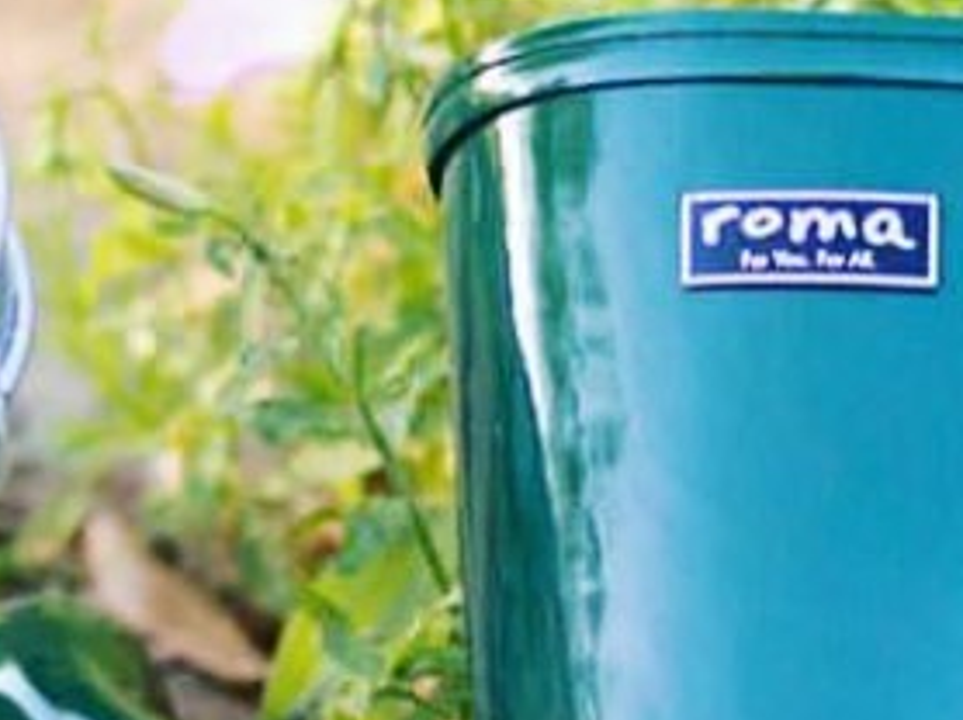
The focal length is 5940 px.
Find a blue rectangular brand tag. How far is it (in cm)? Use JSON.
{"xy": [812, 240], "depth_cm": 89.6}
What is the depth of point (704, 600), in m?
0.902
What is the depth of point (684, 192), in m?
0.904
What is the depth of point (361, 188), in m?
1.189
